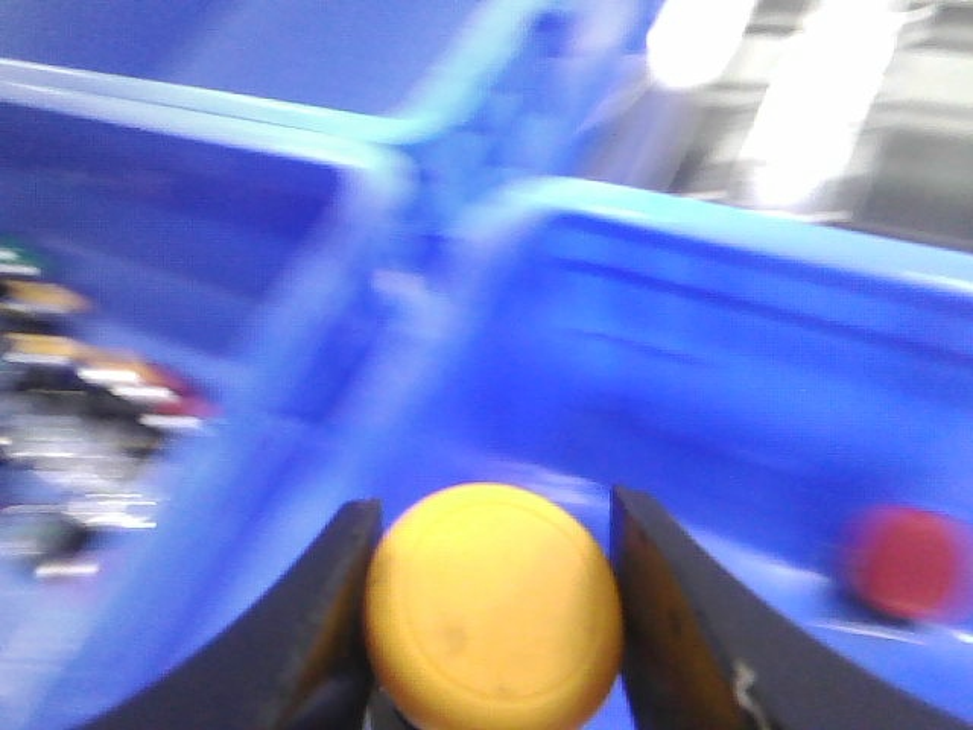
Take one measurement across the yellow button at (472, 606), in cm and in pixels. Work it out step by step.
Actual size ≈ 3.3 cm
Endpoints: (365, 606), (619, 606)
Apparent size = 619 − 365 = 254 px
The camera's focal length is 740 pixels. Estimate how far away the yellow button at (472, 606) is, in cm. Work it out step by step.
Distance from the camera = focal length × actual size / apparent size = 740 × 3.3 / 254 = 9.6 cm
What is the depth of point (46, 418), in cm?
42.3
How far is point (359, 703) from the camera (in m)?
0.097
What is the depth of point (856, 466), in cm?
31.1
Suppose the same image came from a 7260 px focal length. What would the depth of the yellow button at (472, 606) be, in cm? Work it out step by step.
Distance from the camera = focal length × actual size / apparent size = 7260 × 3.3 / 254 = 94.3 cm
